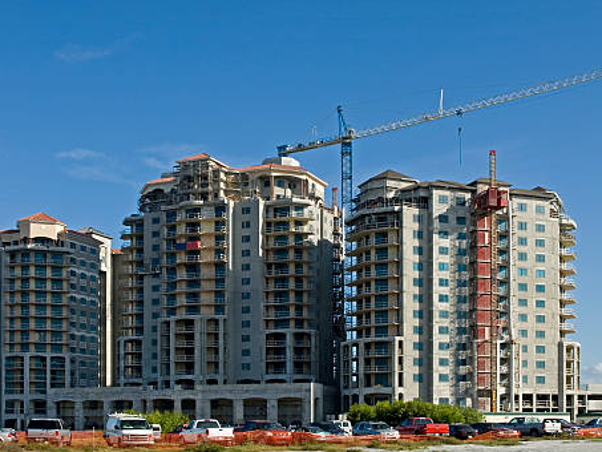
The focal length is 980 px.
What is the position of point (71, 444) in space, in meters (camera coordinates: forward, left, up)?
(67.38, 15.76, -15.00)

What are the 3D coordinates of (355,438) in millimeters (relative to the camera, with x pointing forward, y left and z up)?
(78016, -4334, -16870)

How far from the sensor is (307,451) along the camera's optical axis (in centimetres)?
6638

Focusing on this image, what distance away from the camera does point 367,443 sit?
74267 mm

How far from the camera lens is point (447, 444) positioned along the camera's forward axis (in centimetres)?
7864

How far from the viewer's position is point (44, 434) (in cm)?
7377

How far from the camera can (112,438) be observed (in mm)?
68492

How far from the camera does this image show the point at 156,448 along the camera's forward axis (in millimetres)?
66212

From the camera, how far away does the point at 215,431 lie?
243 ft

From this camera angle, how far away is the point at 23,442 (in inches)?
2868

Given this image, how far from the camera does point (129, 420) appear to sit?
7037 centimetres
